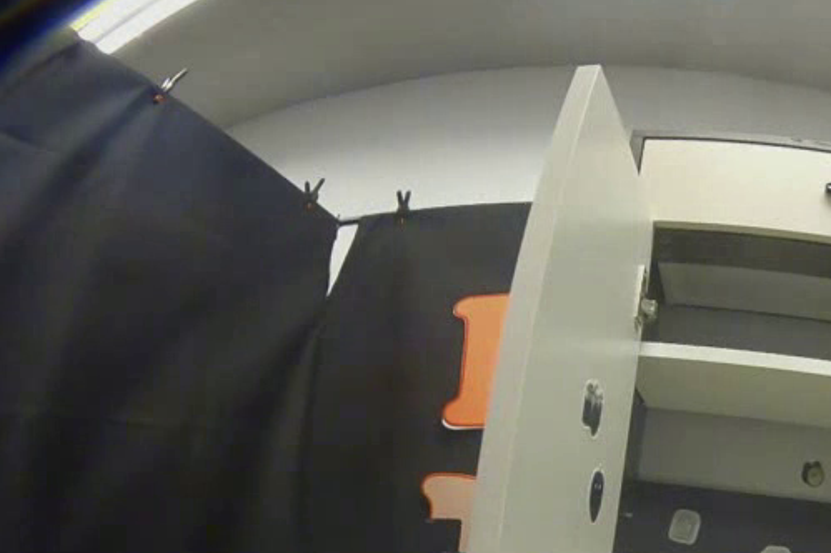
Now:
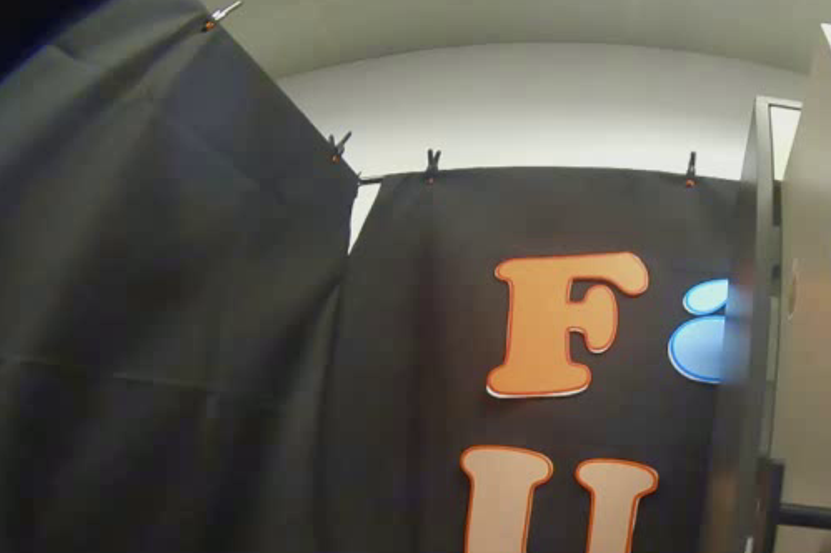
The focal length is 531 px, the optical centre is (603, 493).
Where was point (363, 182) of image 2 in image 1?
[342, 223]
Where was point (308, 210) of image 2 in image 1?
[284, 257]
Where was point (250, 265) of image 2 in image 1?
[231, 317]
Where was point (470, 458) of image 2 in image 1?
[428, 484]
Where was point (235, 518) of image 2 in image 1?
[225, 536]
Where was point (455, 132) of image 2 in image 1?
[424, 173]
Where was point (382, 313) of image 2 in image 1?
[357, 352]
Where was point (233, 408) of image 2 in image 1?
[221, 443]
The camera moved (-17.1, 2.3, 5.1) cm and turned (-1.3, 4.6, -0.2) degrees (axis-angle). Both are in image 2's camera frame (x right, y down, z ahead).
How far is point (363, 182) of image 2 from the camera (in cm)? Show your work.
Match in image 1: (342, 223)
Lens distortion: too large to triangulate
Depth ≈ 89.3 cm
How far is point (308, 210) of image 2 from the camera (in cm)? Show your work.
Match in image 1: (284, 257)
Lens distortion: too large to triangulate
Depth ≈ 72.8 cm
